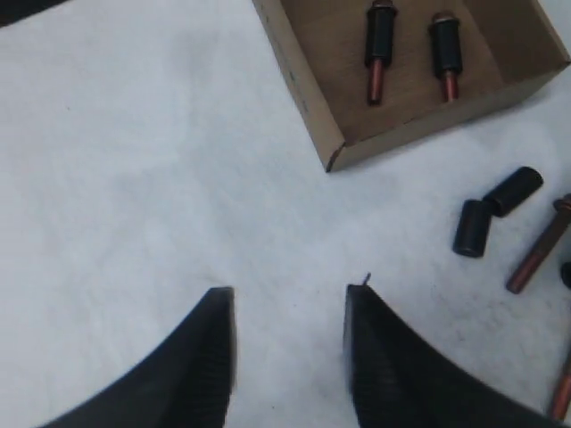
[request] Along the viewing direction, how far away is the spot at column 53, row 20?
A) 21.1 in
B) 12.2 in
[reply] B
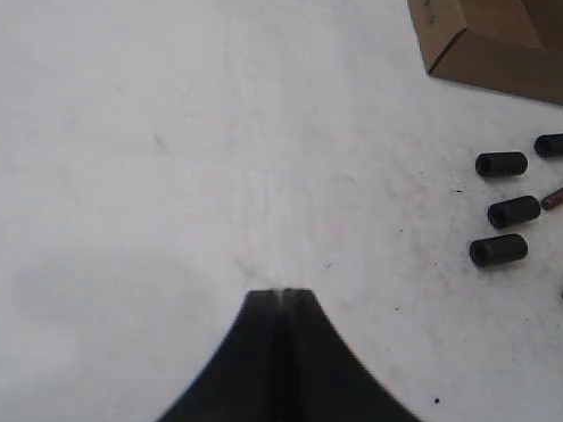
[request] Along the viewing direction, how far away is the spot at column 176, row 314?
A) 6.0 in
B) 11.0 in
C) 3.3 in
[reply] B
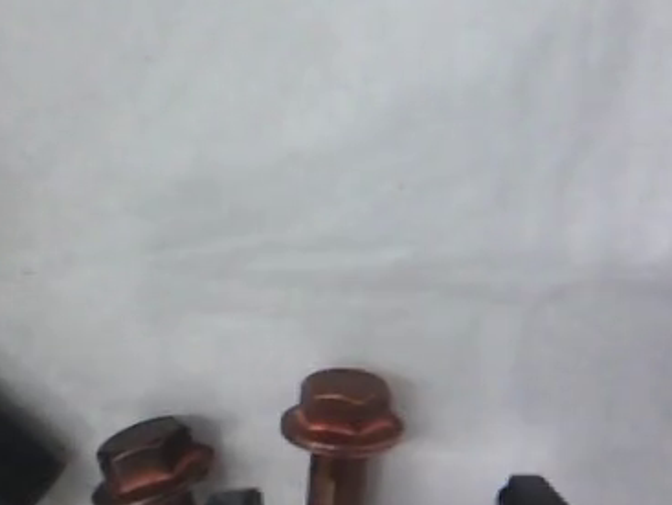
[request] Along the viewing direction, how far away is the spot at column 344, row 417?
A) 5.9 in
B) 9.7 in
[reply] A
